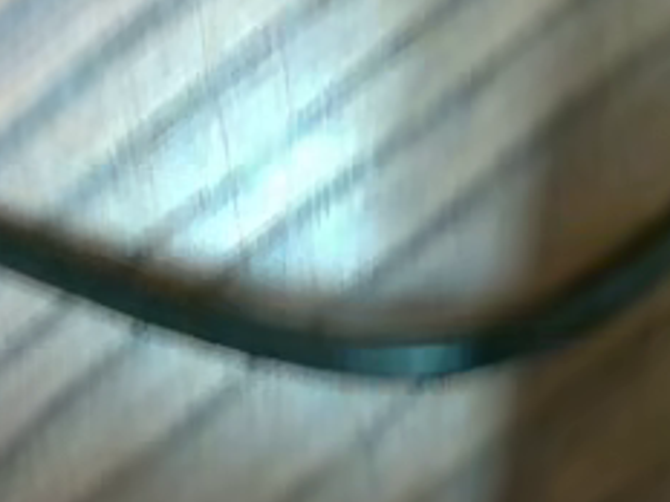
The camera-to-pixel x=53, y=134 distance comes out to 96 mm.
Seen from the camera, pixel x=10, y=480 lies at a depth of 100 mm.
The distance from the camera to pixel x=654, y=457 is 88 mm.
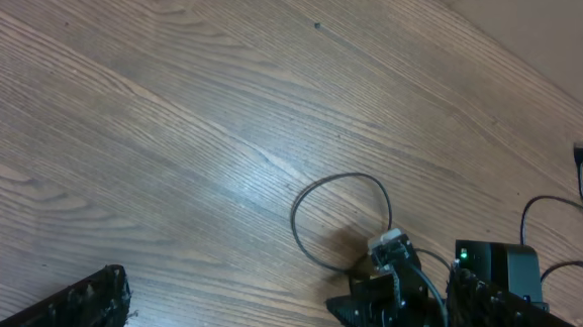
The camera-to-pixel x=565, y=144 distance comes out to 616 mm.
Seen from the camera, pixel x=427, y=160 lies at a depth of 536 mm.
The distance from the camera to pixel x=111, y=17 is 428 mm.
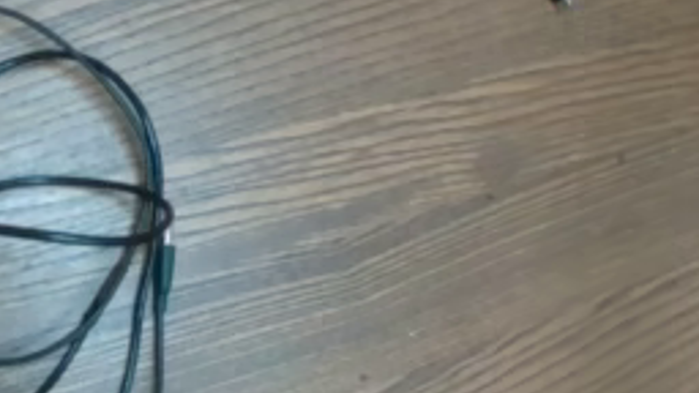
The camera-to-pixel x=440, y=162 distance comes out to 572 mm.
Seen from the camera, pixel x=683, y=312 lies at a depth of 628 mm.
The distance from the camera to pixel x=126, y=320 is 485 mm.
